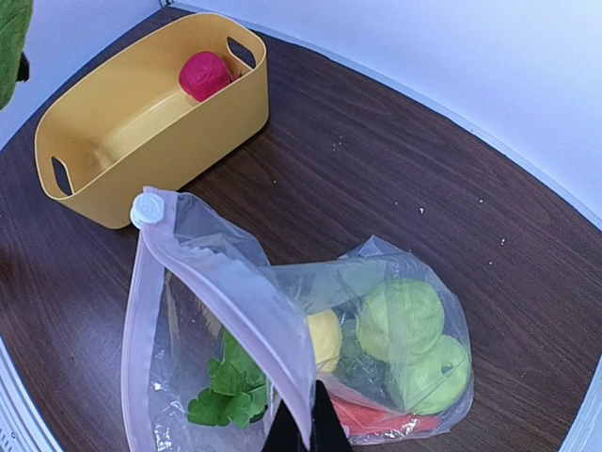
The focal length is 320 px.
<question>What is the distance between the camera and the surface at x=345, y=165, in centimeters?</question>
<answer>39.5 cm.</answer>
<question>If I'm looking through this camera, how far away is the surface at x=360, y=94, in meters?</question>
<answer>0.447 m.</answer>
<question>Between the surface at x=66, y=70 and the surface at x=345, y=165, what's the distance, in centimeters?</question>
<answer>70.0 cm.</answer>
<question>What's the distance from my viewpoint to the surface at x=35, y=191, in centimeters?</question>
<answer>42.2 cm.</answer>
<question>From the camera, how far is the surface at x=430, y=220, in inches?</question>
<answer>14.1 in.</answer>
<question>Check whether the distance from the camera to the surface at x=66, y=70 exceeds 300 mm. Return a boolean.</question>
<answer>True</answer>
